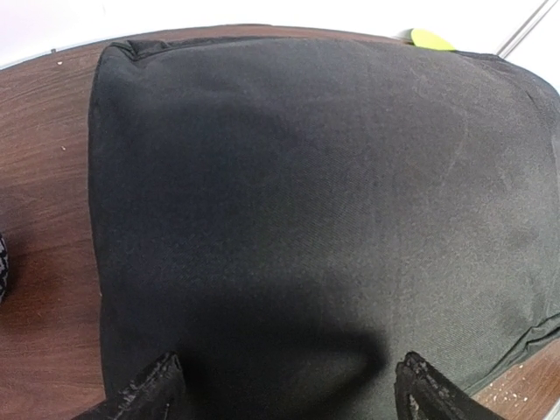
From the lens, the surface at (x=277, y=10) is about 0.39 metres away.
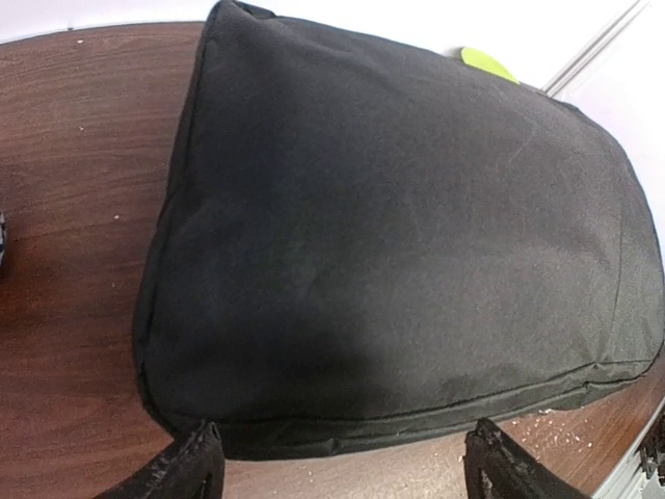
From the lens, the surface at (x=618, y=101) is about 0.56 metres away.
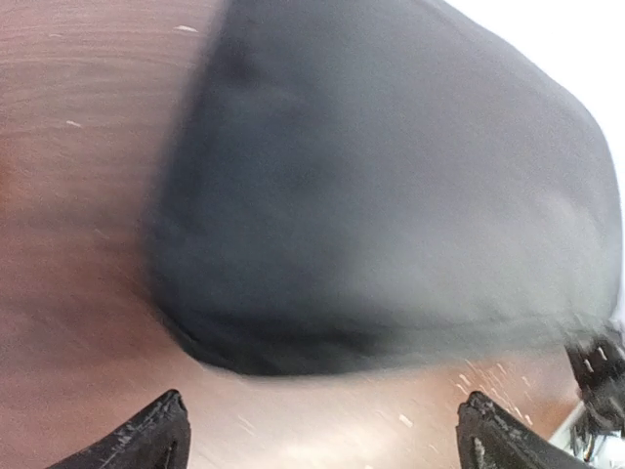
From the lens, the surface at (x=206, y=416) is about 0.18 metres away.
